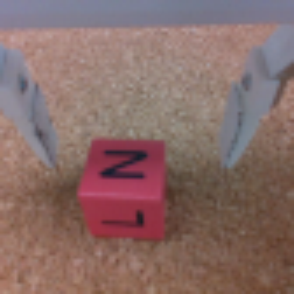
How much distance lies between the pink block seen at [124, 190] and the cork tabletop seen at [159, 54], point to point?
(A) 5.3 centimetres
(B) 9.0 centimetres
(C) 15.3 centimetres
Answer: C
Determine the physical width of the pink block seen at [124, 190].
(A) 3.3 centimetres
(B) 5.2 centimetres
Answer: A
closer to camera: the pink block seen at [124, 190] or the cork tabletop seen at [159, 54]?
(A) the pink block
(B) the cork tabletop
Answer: A
